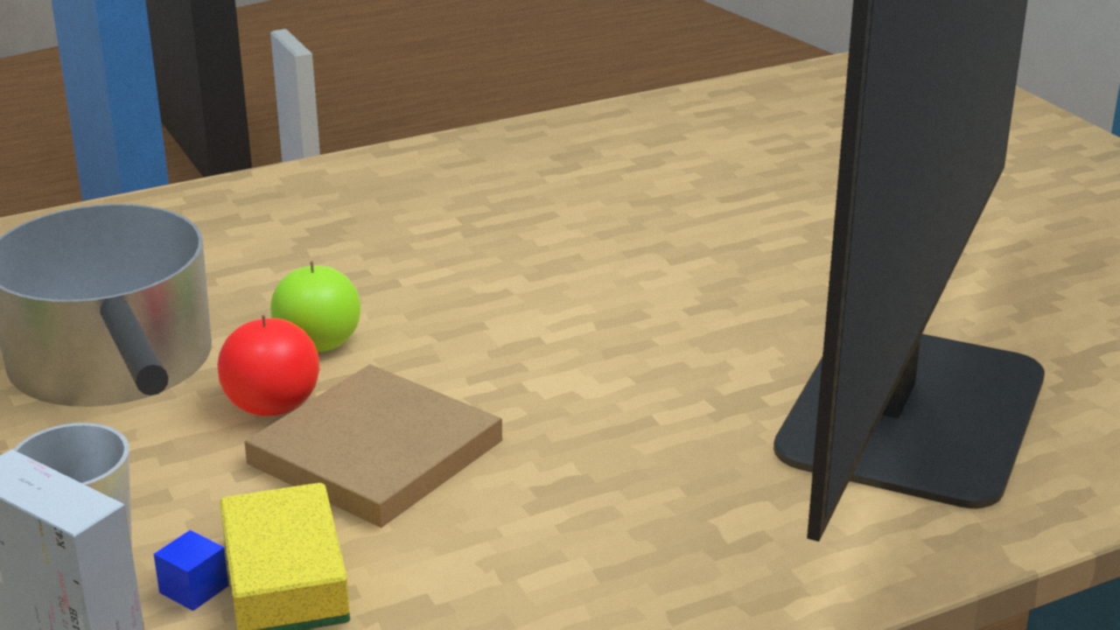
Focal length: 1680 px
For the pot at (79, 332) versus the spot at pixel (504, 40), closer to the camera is the pot at (79, 332).
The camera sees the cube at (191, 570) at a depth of 3.5 feet.
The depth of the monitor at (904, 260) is 3.6 feet.
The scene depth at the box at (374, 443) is 4.0 feet.
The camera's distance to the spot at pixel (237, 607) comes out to 3.5 feet.
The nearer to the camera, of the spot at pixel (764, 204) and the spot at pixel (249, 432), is the spot at pixel (249, 432).
